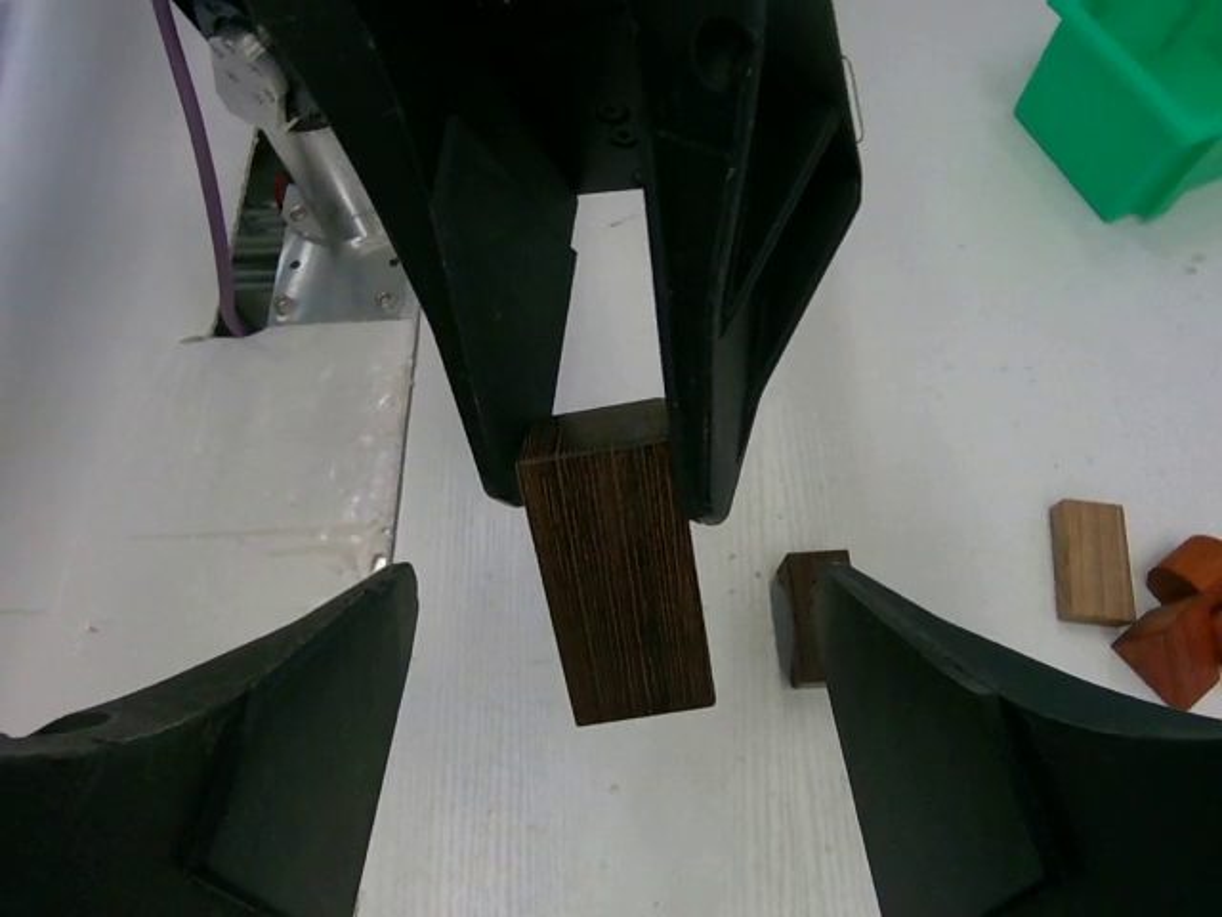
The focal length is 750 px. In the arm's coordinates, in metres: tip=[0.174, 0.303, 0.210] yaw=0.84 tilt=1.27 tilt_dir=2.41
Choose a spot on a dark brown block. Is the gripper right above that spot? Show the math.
Dark brown block: pixel (615, 560)
Where the gripper would land: (619, 560)
Offset right in the picture ≈ 0.000 m
Offset up in the picture ≈ 0.000 m
Picture right, in the arm's axes = (cos(yaw), sin(yaw)) = (cos(0.84), sin(0.84)) = (0.667, 0.745)
Picture up, in the arm's axes = (-sin(yaw), cos(yaw)) = (-0.745, 0.667)
Move = offset right × picture right + offset up × picture up = 0.000 × (0.667, 0.745) + 0.000 × (-0.745, 0.667) = (0.000, 0.000) m
New position = tip + move = (0.174, 0.303) + (0.000, 0.000) = (0.174, 0.303) m
Length of the move = √(0.000² + 0.000²) = 0.000 m
Lined up (within 0.02 m)? 0.000 < 0.02, so yes
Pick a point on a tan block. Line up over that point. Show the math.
Tan block: pixel (1091, 560)
Where the gripper would land: (619, 560)
Offset right in the picture ≈ 0.225 m
Offset up in the picture ≈ 0.058 m
Picture right, in the arm's axes = (cos(yaw), sin(yaw)) = (cos(0.84), sin(0.84)) = (0.667, 0.745)
Picture up, in the arm's axes = (-sin(yaw), cos(yaw)) = (-0.745, 0.667)
Move = offset right × picture right + offset up × picture up = 0.225 × (0.667, 0.745) + 0.058 × (-0.745, 0.667) = (0.107, 0.206) m
New position = tip + move = (0.174, 0.303) + (0.107, 0.206) = (0.281, 0.509) m
Length of the move = √(0.107² + 0.206²) = 0.232 m
Already lined up (within 0.02 m)? 0.232 ≥ 0.02, so no
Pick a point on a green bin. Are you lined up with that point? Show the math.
Green bin: pixel (1138, 77)
Where the gripper would land: (619, 560)
Offset right in the picture ≈ 0.270 m
Offset up in the picture ≈ 0.300 m
Picture right, in the arm's axes = (cos(yaw), sin(yaw)) = (cos(0.84), sin(0.84)) = (0.667, 0.745)
Picture up, in the arm's axes = (-sin(yaw), cos(yaw)) = (-0.745, 0.667)
Move = offset right × picture right + offset up × picture up = 0.270 × (0.667, 0.745) + 0.300 × (-0.745, 0.667) = (-0.043, 0.401) m
New position = tip + move = (0.174, 0.303) + (-0.043, 0.401) = (0.131, 0.704) m
Length of the move = √((-0.043)² + 0.401²) = 0.403 m
Lined up (within 0.02 m)? 0.403 ≥ 0.02, so no
